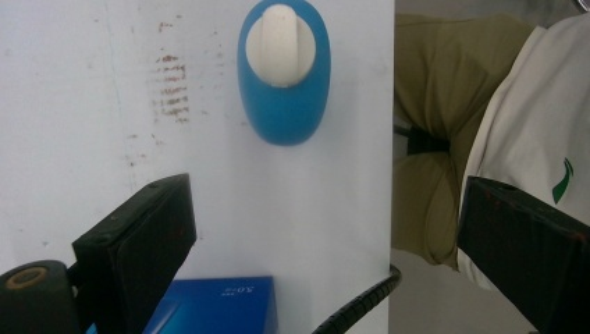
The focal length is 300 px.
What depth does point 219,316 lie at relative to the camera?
28.9cm

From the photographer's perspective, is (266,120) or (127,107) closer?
(266,120)

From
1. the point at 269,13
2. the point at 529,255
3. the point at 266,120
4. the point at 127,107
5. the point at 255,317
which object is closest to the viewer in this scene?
the point at 529,255

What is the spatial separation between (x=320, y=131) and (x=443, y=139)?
0.27m

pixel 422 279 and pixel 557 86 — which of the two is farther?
pixel 422 279

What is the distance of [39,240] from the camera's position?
34.4cm

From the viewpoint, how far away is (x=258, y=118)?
172mm

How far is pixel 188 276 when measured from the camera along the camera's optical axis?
13.93 inches

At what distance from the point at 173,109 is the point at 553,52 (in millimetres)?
447

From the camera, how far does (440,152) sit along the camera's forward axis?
502mm

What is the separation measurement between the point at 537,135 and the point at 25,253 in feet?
1.99

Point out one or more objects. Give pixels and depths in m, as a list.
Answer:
- box (216, 306): 0.305 m
- bottle (281, 105): 0.158 m

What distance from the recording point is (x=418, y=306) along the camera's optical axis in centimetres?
104.9

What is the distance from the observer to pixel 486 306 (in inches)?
41.45

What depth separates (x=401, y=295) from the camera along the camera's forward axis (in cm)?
104.1

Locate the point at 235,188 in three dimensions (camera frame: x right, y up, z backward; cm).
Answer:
(-6.6, -2.3, -33.6)

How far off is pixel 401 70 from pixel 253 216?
305 mm

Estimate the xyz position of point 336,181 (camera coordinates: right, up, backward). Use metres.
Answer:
(0.045, -0.015, -0.337)
